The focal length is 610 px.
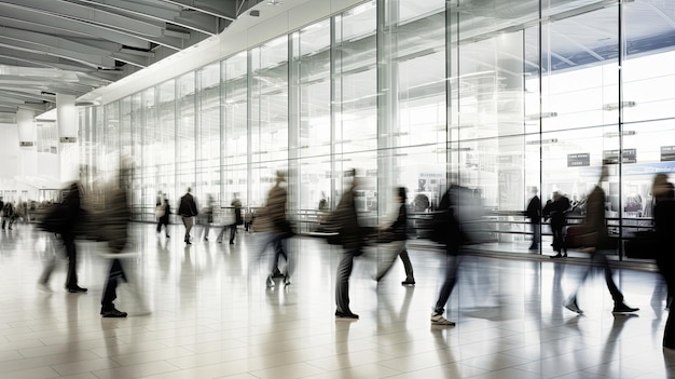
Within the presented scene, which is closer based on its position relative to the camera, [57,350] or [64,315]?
[57,350]

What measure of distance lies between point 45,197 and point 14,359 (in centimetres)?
4329

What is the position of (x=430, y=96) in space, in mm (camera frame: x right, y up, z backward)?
(2403, 2389, -15688)

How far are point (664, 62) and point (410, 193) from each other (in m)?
7.41

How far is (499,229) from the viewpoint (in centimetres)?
902

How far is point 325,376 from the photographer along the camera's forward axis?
5094 mm

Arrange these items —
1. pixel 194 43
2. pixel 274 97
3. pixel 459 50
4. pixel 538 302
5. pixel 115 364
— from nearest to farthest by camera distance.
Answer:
pixel 115 364
pixel 459 50
pixel 538 302
pixel 274 97
pixel 194 43

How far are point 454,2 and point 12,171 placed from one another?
158ft

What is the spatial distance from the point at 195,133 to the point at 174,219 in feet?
29.7

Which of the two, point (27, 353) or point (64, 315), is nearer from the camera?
point (27, 353)

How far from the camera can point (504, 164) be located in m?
8.16

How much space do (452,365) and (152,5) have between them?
15.4 m

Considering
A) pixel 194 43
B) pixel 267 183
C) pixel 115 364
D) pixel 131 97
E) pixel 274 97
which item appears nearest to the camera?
pixel 115 364

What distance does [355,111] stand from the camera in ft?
46.7

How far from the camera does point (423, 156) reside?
15.1 meters

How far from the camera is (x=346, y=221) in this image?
25.7 feet

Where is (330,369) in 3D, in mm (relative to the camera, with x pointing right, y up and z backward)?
(-61, -1570, -5309)

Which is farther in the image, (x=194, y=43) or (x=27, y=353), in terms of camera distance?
(x=194, y=43)

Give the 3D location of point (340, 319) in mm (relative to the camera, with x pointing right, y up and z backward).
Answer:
(34, -1644, -7738)

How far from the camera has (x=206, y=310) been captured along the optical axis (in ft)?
27.3

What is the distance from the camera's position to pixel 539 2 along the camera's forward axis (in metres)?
8.41

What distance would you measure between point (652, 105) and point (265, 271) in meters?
9.15

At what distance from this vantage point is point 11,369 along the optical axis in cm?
539
